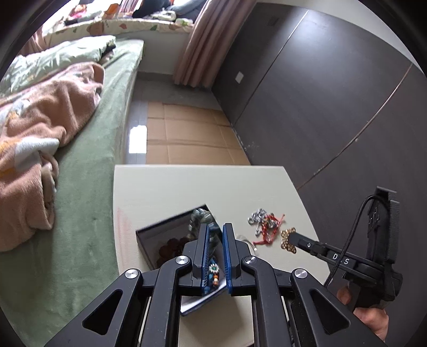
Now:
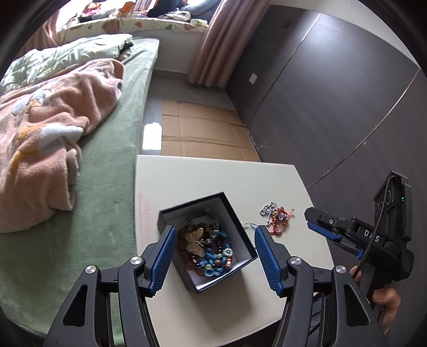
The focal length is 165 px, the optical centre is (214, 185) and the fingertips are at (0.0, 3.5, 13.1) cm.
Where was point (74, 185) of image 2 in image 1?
[52, 202]
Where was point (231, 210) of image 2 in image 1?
[215, 223]
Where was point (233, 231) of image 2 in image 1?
[218, 246]
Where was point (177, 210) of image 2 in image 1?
[155, 228]
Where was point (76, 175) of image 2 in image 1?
[53, 191]
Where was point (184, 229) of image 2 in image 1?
[166, 246]
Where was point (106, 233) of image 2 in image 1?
[86, 253]
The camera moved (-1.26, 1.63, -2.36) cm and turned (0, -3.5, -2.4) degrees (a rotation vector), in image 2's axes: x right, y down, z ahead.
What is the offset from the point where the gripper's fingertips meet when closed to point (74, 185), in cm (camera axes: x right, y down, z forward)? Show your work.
Match in image 1: (52, 202)
Lens distortion: too large to triangulate
Depth by eye ≈ 21.0 cm
Right of the camera ≈ -24.4 cm
Down from the camera ≈ 0.0 cm
Offset = (right, down, depth) − fingertips = (-24.4, 0.0, 21.0) − (0.0, 3.5, 13.1) = (-24.4, -3.5, 7.9) cm
If I closed now, would that point be between the fingertips? no
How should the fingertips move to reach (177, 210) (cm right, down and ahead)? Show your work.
Match in image 1: (155, 228)
Lens distortion: too large to triangulate
Depth by eye ≈ 22.2 cm
Right of the camera ≈ -5.2 cm
Down from the camera ≈ 3.4 cm
Offset = (right, down, depth) − fingertips = (-5.2, 3.4, 22.2) − (0.0, 3.5, 13.1) = (-5.2, -0.1, 9.1) cm
If I closed now, would that point be between the fingertips? no
